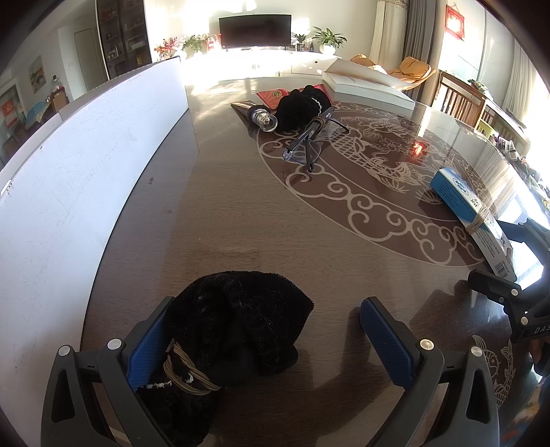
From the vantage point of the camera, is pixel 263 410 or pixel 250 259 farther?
pixel 250 259

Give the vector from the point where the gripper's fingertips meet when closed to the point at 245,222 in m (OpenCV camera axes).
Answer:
(-0.016, -0.047, 0.020)

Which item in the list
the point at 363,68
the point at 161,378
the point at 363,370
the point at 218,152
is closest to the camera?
the point at 161,378

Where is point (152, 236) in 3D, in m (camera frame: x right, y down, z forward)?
(-0.089, -0.002, 0.144)

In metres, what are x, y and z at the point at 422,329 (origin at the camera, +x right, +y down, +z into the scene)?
(0.099, 0.058, 0.101)

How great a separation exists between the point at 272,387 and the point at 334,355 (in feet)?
0.123

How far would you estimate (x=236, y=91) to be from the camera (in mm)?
342

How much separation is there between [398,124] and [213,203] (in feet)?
1.074

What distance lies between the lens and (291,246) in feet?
0.453

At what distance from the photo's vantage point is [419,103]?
0.410 meters

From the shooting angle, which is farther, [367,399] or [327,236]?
[327,236]

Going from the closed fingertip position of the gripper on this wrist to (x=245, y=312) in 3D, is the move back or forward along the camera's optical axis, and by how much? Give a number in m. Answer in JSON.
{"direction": "back", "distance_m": 0.050}

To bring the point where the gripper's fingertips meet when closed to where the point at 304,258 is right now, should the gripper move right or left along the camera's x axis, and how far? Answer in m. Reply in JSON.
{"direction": "right", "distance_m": 0.023}

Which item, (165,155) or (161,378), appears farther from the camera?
(165,155)

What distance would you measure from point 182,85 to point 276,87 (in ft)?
0.635

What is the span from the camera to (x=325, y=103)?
0.766ft

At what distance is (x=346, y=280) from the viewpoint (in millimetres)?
124

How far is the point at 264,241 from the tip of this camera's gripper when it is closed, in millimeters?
34

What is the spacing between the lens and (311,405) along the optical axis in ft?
0.271

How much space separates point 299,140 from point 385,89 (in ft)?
1.272

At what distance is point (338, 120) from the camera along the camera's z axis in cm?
25.4

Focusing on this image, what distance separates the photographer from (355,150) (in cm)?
20.8

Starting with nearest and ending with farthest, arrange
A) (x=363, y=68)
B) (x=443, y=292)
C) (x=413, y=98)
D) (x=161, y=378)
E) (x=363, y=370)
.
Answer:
(x=161, y=378) → (x=363, y=370) → (x=443, y=292) → (x=363, y=68) → (x=413, y=98)

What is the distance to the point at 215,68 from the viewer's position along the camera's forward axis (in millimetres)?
1970

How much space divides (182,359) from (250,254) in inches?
3.06

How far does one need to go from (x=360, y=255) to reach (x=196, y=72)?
3000 millimetres

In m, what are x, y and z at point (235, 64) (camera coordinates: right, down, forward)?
(-0.412, -2.178, 1.944)
